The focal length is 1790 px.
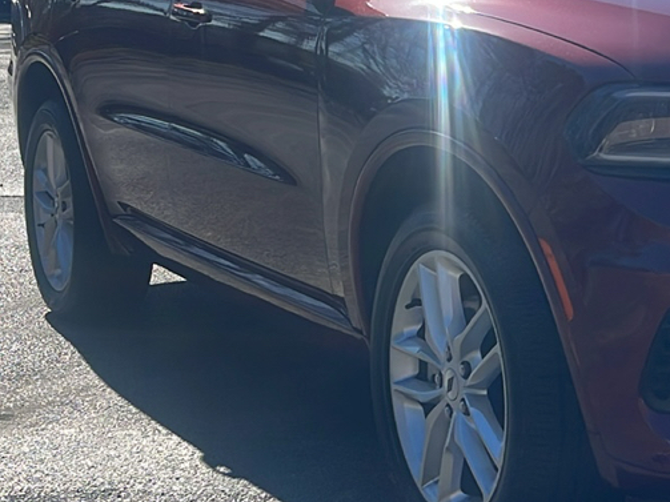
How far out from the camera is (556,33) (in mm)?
3528

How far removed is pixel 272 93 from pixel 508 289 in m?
1.26

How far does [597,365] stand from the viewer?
333 cm

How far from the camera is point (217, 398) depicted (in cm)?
551

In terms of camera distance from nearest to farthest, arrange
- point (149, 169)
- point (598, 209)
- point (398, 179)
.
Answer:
point (598, 209)
point (398, 179)
point (149, 169)

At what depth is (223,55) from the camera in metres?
4.88

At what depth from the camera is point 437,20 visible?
12.6ft

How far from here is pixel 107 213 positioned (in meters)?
6.11

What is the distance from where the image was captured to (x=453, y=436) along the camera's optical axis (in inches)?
154

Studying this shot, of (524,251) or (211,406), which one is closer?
(524,251)

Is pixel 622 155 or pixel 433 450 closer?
pixel 622 155

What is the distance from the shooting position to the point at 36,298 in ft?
23.2

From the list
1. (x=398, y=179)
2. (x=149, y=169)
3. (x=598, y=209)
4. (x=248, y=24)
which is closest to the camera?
(x=598, y=209)

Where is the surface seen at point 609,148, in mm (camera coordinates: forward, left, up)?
(3317, -510, 191)

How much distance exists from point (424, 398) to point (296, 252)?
77cm

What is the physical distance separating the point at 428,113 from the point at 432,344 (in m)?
0.53

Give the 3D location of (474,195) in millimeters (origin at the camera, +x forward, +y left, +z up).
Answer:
(3664, -284, 114)

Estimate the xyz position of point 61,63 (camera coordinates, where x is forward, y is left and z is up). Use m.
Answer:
(6.19, 0.90, 0.63)

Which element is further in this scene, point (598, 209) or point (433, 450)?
point (433, 450)

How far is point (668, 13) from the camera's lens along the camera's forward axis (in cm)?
349

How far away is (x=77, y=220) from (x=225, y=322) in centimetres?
64

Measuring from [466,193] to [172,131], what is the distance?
1784mm

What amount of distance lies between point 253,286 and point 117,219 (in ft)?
3.68
